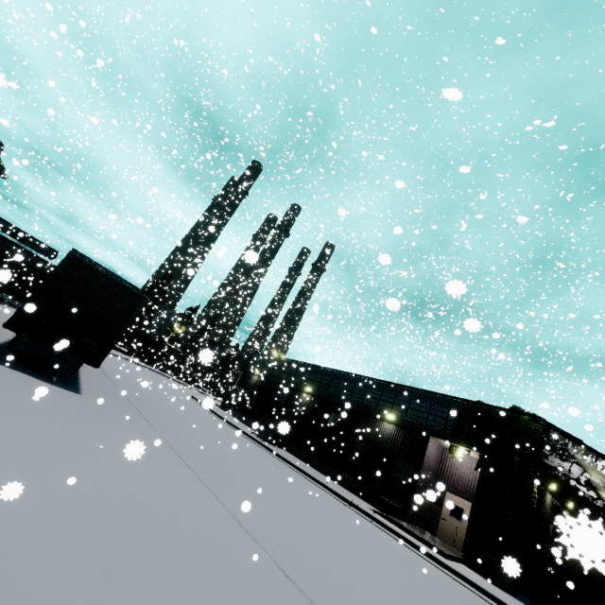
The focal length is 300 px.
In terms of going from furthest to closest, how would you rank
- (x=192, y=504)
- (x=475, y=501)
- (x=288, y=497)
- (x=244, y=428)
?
(x=244, y=428)
(x=475, y=501)
(x=288, y=497)
(x=192, y=504)

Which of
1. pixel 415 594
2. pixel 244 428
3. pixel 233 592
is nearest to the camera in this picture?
pixel 233 592

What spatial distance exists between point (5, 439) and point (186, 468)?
4024 mm

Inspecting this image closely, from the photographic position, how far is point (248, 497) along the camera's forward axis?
8.84m

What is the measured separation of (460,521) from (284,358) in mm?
20617

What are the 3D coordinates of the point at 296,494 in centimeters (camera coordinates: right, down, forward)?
(-25, 794, 1248)

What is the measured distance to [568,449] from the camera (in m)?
16.4

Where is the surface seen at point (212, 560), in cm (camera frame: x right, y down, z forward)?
(-125, 357, 419)

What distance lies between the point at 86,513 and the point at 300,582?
10.9 feet

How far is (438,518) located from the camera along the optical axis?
58.5 ft

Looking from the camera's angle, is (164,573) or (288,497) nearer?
(164,573)

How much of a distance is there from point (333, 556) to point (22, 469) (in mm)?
7113

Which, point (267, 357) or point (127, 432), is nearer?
point (127, 432)

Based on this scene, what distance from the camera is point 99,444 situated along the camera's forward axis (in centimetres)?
626

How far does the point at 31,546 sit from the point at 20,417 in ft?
12.6

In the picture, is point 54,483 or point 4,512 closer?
point 4,512

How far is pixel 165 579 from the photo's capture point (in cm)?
337

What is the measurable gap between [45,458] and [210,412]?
25.1m

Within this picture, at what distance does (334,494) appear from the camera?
1692 cm

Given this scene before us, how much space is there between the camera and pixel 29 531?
305 cm

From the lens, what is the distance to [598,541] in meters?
0.76

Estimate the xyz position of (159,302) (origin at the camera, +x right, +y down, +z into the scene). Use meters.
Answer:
(-32.25, -0.11, 68.12)

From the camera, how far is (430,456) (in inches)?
738
